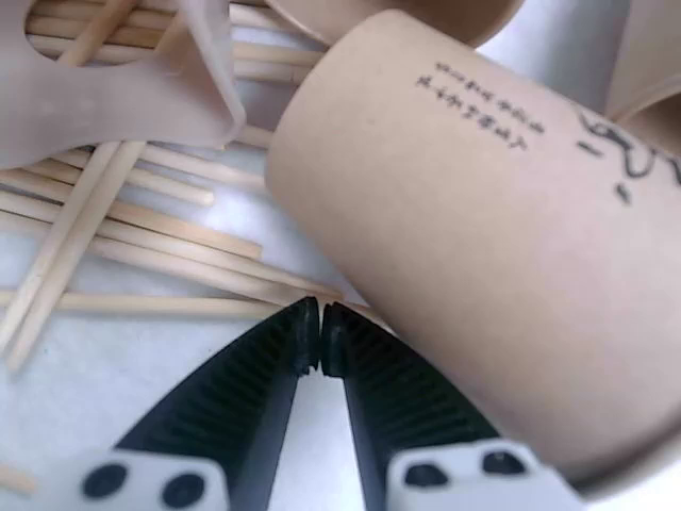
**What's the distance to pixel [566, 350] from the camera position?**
8.3 centimeters, roughly.

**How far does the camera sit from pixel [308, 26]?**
14.3 centimeters, roughly.

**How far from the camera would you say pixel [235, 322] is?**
The depth is 13.9 centimeters.

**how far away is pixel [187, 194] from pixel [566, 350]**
About 10.7 centimeters.

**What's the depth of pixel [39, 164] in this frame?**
Somewhere near 14.2 centimeters.

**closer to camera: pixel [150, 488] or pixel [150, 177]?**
Pixel [150, 488], by the look of it.

